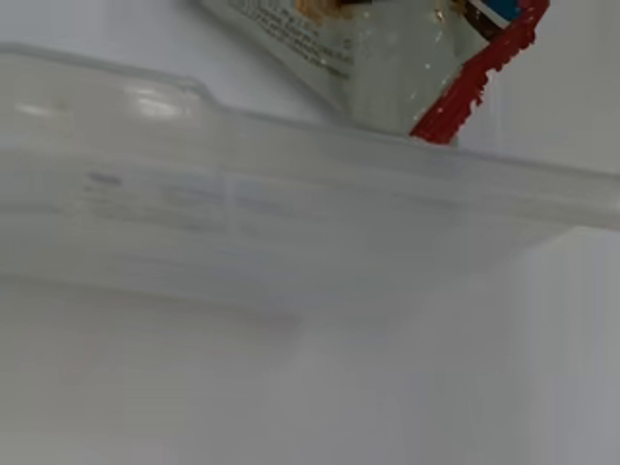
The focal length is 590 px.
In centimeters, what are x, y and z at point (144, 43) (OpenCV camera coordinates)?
(-9.5, -10.7, 33.4)

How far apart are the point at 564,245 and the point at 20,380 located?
11.51 inches

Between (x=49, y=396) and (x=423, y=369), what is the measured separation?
0.584ft

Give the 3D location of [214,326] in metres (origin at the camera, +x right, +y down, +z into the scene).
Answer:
(-0.049, 0.047, 0.293)

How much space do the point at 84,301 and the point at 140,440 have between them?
7.3 centimetres

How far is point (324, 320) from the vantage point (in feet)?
0.99

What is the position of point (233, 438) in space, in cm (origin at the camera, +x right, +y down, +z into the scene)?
(-3.7, 9.5, 27.2)

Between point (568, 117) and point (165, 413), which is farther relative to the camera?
point (568, 117)

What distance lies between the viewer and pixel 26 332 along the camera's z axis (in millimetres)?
280

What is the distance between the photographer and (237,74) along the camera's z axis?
33.6cm

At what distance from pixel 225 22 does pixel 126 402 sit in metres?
0.21

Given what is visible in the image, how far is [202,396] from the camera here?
0.913 ft

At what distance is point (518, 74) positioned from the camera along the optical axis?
0.39 m

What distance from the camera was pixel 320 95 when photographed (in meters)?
0.34

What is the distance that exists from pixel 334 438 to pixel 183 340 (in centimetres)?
8.7

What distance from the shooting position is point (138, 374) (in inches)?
10.97

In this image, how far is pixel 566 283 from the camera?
32.9 cm

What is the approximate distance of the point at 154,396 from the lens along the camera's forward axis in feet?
0.90

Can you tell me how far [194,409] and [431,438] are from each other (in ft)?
0.37
